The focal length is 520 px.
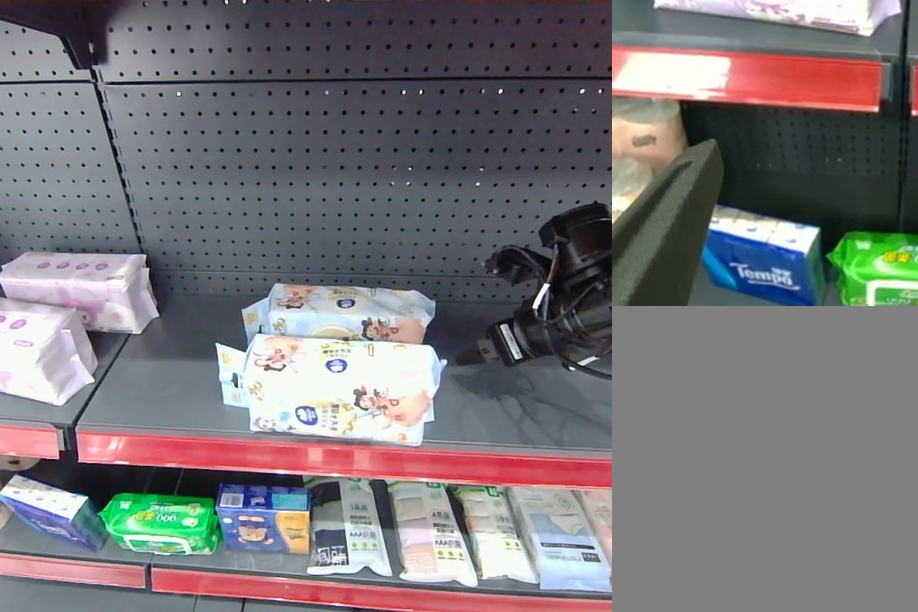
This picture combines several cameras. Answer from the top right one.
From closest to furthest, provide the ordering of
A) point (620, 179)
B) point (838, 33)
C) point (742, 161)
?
point (838, 33) → point (620, 179) → point (742, 161)

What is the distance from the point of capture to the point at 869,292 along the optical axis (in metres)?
0.62

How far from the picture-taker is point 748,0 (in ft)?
1.43

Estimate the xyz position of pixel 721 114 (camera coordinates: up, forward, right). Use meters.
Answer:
(0.055, 0.795, -0.058)

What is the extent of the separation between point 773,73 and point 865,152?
39.2cm

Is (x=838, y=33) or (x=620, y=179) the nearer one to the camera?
(x=838, y=33)

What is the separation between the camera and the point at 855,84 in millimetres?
401

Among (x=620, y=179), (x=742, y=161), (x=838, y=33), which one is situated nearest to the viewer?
(x=838, y=33)

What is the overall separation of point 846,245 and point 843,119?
0.20 metres

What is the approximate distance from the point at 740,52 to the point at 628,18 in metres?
0.11

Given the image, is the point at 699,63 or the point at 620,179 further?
the point at 620,179

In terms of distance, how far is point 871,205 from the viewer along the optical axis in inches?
31.21

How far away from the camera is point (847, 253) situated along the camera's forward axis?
625 mm

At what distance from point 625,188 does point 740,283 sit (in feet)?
0.59

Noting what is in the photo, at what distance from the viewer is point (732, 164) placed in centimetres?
85.7

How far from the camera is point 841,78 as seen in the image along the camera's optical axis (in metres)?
0.40

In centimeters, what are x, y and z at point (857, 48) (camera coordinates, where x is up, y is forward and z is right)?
(8.1, 40.5, 7.2)

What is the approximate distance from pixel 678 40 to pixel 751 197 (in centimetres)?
44.7

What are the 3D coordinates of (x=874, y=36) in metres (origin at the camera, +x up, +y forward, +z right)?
(0.094, 0.420, 0.089)

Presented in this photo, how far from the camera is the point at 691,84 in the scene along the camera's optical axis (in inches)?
17.04

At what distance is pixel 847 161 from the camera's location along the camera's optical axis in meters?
0.79

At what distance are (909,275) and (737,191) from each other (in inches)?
13.71
